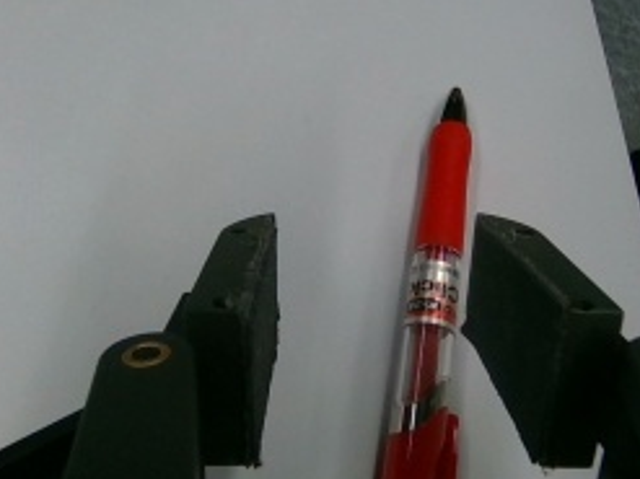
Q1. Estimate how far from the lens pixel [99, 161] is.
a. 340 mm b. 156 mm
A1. b

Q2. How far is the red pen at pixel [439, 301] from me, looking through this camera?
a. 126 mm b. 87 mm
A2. a

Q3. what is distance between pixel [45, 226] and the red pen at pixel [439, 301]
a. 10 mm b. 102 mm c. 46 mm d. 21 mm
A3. b

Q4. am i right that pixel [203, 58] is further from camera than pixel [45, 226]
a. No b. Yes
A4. b

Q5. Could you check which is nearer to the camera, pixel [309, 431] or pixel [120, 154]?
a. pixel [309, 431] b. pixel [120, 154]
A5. a

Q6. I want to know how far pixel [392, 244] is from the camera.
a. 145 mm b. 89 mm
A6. a

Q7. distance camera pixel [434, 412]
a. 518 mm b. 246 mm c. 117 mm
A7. c

